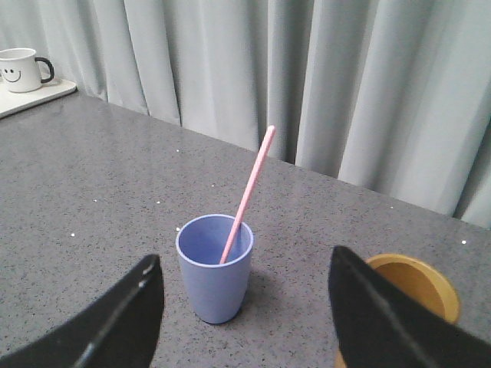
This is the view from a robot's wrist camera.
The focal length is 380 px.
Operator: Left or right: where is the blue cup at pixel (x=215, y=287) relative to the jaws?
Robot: To center on the blue cup at pixel (x=215, y=287), the arm must translate left.
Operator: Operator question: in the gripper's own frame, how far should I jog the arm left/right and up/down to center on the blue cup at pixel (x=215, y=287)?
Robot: Aligning the claw with the blue cup at pixel (x=215, y=287) in the tool frame takes 3.1 cm left and 16.2 cm down.
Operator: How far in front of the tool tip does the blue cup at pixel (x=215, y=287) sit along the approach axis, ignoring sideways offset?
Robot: The axial distance from the jaws to the blue cup at pixel (x=215, y=287) is 21.1 cm.
